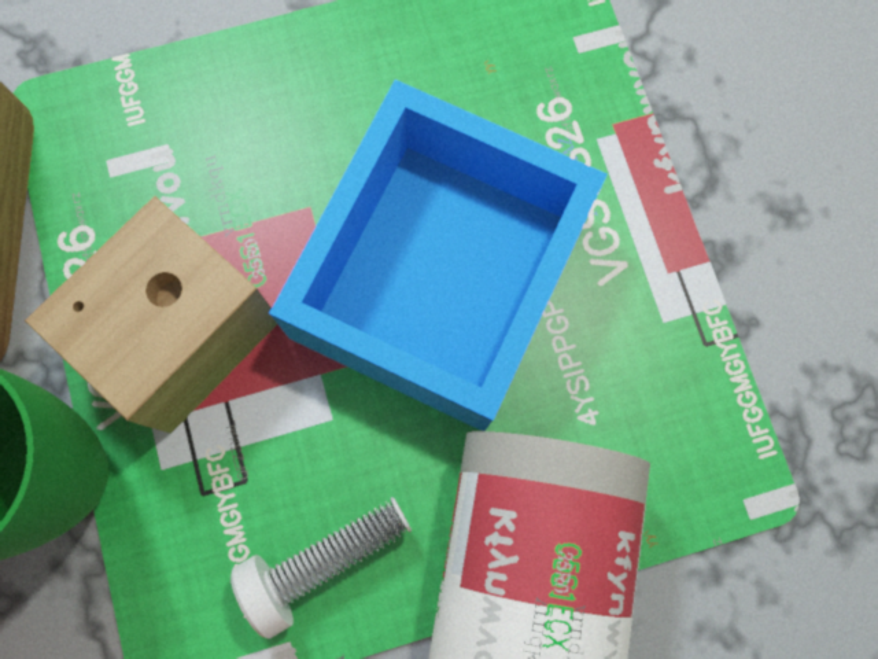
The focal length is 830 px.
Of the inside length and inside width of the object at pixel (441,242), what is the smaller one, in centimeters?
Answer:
around 8 centimeters
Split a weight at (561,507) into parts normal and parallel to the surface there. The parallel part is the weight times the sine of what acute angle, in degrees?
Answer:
around 2°
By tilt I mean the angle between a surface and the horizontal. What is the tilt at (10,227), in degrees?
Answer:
around 90°
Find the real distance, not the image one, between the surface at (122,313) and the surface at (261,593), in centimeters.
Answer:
around 12 centimeters
